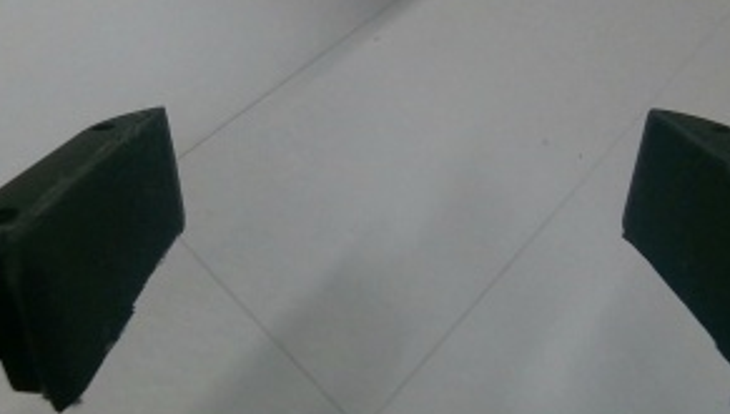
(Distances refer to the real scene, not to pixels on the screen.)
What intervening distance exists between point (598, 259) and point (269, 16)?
0.136 m

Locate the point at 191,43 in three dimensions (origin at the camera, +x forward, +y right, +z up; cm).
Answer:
(18.6, -6.0, 5.7)

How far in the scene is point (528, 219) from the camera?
15.7 cm

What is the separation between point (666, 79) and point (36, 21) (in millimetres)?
222

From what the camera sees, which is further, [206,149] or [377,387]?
[206,149]

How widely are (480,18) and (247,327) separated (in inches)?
5.28

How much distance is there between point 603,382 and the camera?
0.135 m

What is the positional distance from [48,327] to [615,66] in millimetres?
183

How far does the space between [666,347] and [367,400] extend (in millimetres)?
77

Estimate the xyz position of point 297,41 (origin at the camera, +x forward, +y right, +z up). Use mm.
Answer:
(188, -24, 58)

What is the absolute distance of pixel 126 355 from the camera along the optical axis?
13.5cm

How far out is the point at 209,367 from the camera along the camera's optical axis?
0.441 ft

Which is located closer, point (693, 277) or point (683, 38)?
point (693, 277)

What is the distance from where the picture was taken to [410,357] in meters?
0.137

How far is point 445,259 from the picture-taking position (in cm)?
15.0

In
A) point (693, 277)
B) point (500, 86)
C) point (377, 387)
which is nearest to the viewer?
point (693, 277)

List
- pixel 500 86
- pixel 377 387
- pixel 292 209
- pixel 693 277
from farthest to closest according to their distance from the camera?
pixel 500 86, pixel 292 209, pixel 377 387, pixel 693 277

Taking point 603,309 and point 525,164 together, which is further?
point 525,164

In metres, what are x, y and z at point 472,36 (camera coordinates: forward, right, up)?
(0.190, 0.038, 0.060)

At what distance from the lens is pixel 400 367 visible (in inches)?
5.35

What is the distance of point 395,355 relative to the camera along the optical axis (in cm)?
13.7

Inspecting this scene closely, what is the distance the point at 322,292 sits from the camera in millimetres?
145

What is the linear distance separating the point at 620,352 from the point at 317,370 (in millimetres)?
77
